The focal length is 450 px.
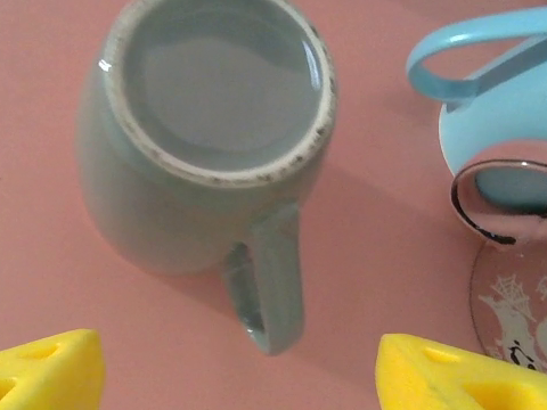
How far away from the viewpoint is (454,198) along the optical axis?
217mm

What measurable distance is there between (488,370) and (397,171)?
0.16m

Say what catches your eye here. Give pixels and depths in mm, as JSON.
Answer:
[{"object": "pink patterned mug", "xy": [540, 292], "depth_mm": 185}, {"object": "light blue mug", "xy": [523, 98], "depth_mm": 188}]

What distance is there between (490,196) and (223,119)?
0.17 metres

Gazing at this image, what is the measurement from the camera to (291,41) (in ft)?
0.34

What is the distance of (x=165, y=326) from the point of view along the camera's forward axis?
0.18m

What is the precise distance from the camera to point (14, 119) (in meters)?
0.18

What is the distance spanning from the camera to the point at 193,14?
98mm

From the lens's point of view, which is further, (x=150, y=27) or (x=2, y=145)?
(x=2, y=145)

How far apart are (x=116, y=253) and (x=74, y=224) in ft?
0.07

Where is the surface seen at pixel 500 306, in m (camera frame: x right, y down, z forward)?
(0.098, 0.044, 0.204)

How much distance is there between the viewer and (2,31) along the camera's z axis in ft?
0.60

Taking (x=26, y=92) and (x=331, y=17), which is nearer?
(x=26, y=92)

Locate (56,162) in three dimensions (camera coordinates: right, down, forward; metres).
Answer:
(-0.090, -0.018, 0.179)

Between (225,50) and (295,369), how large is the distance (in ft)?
0.46

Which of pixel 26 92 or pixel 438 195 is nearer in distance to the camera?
pixel 26 92

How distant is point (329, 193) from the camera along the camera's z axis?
21.1 cm

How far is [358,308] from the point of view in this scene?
0.20m
